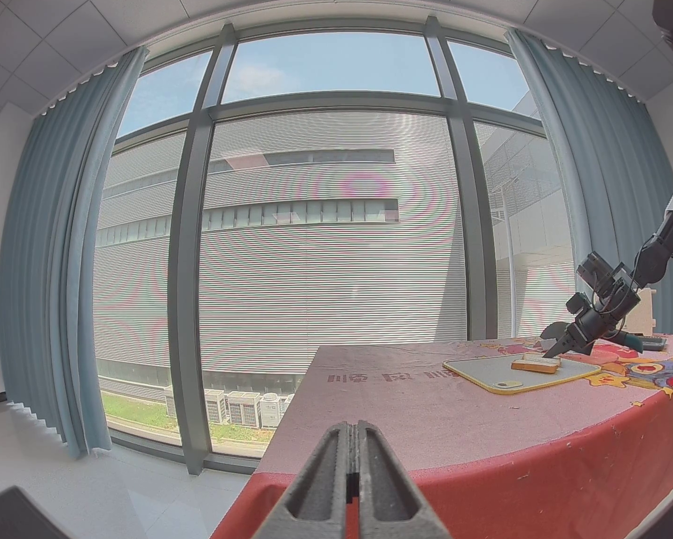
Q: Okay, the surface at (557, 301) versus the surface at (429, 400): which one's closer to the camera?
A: The surface at (429, 400)
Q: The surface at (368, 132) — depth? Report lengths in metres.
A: 1.263 m
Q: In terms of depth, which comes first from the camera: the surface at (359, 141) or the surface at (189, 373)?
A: The surface at (189, 373)
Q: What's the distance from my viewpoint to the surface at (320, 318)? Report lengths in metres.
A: 1.149 m
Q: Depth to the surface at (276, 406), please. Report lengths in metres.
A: 1.104 m
